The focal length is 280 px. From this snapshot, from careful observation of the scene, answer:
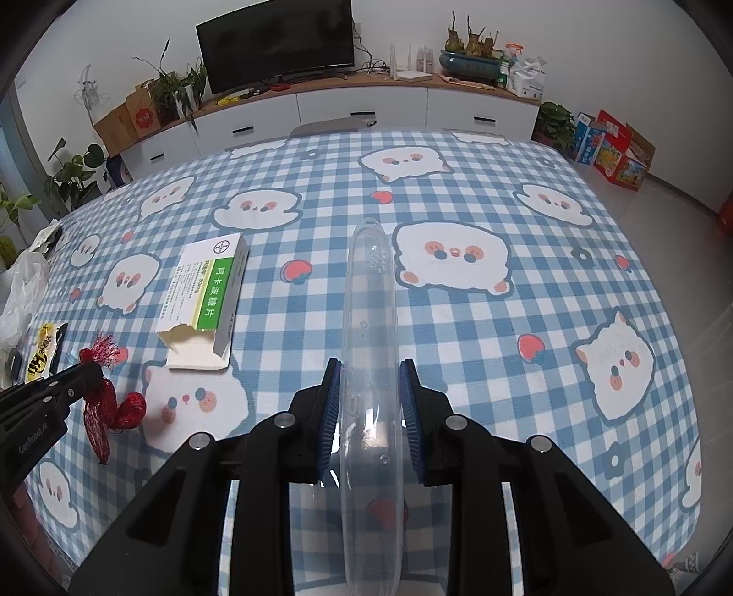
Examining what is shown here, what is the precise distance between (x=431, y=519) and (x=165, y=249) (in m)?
0.339

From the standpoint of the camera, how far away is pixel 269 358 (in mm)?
179

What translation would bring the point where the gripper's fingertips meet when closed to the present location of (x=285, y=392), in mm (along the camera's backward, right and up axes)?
(-37, -57, -23)

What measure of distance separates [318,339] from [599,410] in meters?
0.214

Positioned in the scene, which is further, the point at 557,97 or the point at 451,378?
the point at 557,97

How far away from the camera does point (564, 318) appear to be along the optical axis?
190 millimetres

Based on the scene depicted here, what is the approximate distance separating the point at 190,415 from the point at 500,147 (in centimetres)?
48.1

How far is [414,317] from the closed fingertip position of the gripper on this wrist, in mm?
74

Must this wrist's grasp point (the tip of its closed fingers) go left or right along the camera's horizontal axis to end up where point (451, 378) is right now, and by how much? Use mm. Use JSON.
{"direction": "right", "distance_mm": 48}

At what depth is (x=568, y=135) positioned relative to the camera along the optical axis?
3.514 ft

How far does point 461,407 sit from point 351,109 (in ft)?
4.148

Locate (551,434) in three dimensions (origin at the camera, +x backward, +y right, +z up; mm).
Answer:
(-142, 116, -89)

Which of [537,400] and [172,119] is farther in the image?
[172,119]

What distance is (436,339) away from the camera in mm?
184

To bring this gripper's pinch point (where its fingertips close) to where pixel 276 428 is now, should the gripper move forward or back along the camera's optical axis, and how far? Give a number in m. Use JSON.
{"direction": "back", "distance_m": 0.061}

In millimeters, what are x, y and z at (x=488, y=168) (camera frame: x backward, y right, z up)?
(-306, 143, 162)

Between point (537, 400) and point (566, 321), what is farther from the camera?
point (566, 321)

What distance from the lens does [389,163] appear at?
0.308 m

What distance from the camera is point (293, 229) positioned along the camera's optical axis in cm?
24.7

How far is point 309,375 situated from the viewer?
173 millimetres

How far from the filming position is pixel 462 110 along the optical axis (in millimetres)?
1032

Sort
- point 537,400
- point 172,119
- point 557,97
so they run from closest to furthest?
point 537,400, point 172,119, point 557,97

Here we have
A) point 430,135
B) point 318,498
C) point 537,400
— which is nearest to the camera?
point 318,498

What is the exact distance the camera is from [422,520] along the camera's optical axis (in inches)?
4.77

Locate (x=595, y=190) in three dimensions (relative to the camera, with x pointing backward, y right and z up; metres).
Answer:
(-1.128, 1.236, 0.602)

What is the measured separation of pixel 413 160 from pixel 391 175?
0.046m

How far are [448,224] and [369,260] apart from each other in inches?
4.61
